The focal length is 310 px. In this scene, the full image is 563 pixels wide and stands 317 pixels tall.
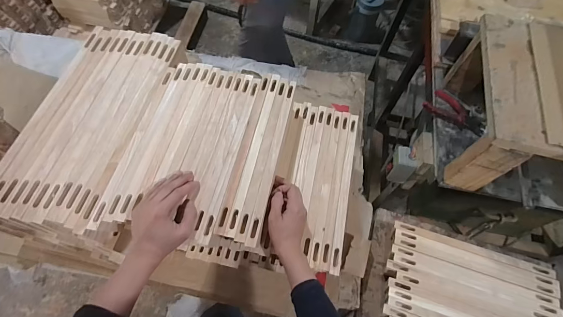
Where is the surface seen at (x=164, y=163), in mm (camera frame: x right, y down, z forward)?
(-222, 10, 592)

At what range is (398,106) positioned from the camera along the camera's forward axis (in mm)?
1769

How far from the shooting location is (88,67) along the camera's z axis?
699mm

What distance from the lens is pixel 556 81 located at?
0.630 meters

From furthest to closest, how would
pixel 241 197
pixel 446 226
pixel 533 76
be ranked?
1. pixel 446 226
2. pixel 533 76
3. pixel 241 197

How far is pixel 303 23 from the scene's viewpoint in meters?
2.244

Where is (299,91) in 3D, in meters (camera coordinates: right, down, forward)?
(0.056, -0.209, 0.975)

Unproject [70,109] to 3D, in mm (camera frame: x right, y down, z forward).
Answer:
(-433, -100, 640)

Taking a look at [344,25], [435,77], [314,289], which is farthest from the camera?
[344,25]

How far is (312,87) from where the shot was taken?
3.263 ft

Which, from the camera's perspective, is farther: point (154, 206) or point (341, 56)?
point (341, 56)

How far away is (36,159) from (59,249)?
10.06 inches

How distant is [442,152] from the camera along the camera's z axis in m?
0.786

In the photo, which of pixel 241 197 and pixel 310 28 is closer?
pixel 241 197

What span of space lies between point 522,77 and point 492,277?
0.455 metres

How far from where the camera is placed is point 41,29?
1715 millimetres

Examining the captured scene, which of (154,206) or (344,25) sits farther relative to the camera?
(344,25)

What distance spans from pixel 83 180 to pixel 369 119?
4.626 ft

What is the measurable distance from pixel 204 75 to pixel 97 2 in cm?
126.4

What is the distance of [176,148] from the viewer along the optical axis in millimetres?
608

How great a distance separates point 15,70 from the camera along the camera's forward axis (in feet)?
3.210

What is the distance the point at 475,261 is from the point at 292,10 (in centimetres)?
194.8

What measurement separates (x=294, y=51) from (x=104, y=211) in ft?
5.921
